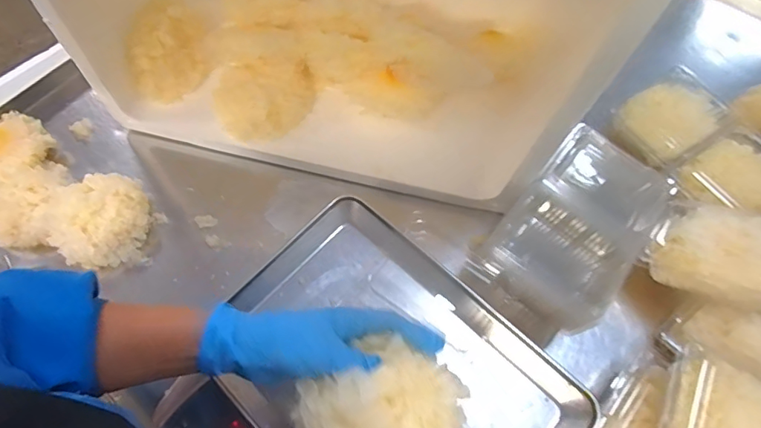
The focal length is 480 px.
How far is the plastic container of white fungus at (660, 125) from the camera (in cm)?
65.0
